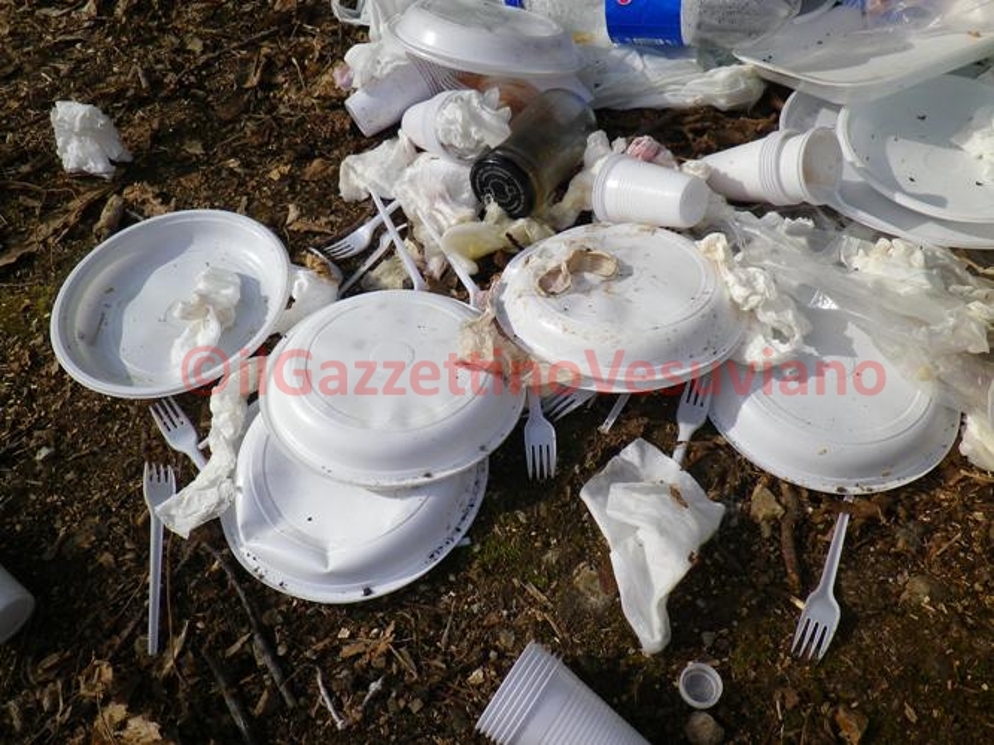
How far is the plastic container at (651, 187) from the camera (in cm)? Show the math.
Endpoints: (591, 186), (711, 199)
True size ≈ 11.6 cm
Apparent size = √((711 − 591)² + (199 − 186)²) = 121 px
Focal length ≈ 800 px
Distance from the camera = focal length × true size / apparent size = 800 × 11.6 / 121 = 76.7 cm
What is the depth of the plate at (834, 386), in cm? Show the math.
Endpoints: (738, 361), (889, 490)
True size ≈ 16.5 cm
Apparent size = √((889 − 738)² + (490 − 361)²) = 199 px
Distance from the camera = focal length × true size / apparent size = 800 × 16.5 / 199 = 66.3 cm
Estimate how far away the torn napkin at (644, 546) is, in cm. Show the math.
Endpoints: (604, 467), (668, 644)
True size ≈ 13.9 cm
Apparent size = √((668 − 604)² + (644 − 467)²) = 188 px
Distance from the camera = focal length × true size / apparent size = 800 × 13.9 / 188 = 59.1 cm
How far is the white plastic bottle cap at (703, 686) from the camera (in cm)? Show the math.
Endpoints: (700, 662), (700, 710)
True size ≈ 3.2 cm
Apparent size = 710 − 662 = 48 px
Distance from the camera = focal length × true size / apparent size = 800 × 3.2 / 48 = 53.3 cm
